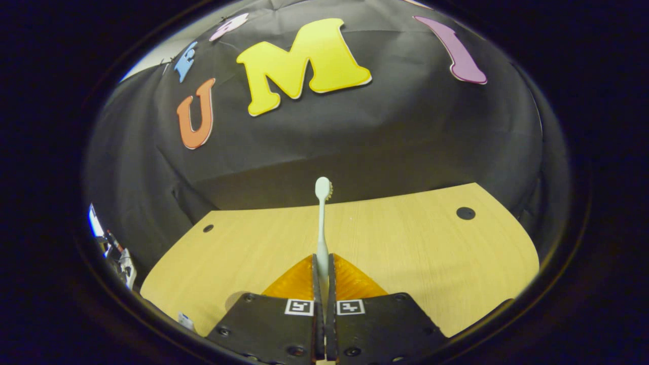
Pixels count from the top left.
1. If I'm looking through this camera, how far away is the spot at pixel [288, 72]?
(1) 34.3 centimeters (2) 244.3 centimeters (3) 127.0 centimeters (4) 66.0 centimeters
1
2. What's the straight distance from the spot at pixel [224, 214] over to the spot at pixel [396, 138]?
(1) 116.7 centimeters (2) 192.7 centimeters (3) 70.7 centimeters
3
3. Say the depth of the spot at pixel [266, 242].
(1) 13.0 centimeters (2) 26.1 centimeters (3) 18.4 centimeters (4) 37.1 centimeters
4
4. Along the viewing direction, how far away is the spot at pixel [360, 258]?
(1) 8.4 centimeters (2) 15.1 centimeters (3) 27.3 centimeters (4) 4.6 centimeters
3
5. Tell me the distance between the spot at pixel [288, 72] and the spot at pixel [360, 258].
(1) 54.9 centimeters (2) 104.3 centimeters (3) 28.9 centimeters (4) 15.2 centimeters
1
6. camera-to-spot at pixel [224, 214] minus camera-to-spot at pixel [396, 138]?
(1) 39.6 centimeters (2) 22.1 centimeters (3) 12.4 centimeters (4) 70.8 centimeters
2
